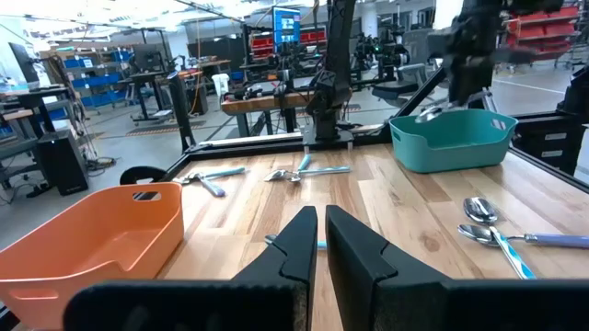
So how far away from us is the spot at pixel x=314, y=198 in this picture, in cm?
51.9 cm.
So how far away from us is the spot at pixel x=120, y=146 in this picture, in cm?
434.7 cm.
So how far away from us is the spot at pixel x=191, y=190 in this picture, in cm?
60.9 cm.
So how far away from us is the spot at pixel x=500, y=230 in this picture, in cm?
37.3 cm.
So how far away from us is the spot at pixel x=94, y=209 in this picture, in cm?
43.5 cm.
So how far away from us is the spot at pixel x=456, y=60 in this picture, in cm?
49.9 cm.
